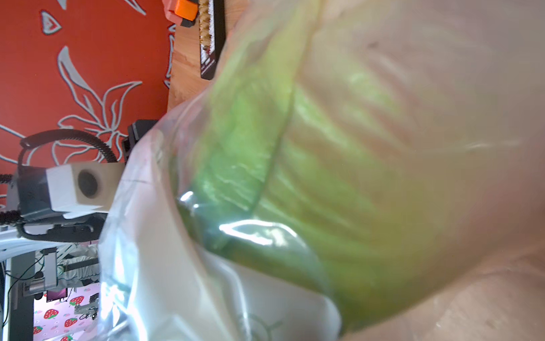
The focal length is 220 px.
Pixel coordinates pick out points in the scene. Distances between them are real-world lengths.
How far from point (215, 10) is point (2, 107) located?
545 millimetres

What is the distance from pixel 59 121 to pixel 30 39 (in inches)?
6.86

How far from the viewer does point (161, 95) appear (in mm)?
676

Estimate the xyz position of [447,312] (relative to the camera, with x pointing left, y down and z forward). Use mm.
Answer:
(-118, 89, 154)

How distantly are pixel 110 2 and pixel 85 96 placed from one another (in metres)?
0.226

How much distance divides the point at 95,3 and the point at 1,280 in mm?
792

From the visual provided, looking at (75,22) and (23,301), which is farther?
(23,301)

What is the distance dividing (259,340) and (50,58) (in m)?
0.733

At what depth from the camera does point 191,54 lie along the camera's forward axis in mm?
503

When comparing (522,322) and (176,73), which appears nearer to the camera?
(522,322)

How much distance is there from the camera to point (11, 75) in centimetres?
48.2

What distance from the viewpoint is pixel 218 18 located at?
0.380m

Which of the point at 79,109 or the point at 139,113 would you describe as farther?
the point at 139,113

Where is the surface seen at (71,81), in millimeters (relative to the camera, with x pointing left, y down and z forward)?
(503, -205, 545)

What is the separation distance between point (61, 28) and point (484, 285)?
2.627 feet

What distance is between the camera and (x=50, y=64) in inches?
20.17

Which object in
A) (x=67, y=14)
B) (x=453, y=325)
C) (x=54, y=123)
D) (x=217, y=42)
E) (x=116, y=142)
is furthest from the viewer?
(x=116, y=142)

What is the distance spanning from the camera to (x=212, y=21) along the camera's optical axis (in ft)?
1.250

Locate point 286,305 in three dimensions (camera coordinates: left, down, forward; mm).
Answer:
(-4, 41, 72)

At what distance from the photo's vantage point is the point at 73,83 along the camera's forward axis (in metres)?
0.548

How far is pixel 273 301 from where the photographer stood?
0.232 ft

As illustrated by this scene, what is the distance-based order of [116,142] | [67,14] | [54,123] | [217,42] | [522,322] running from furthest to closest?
1. [116,142]
2. [54,123]
3. [67,14]
4. [217,42]
5. [522,322]

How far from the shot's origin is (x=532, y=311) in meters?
0.126
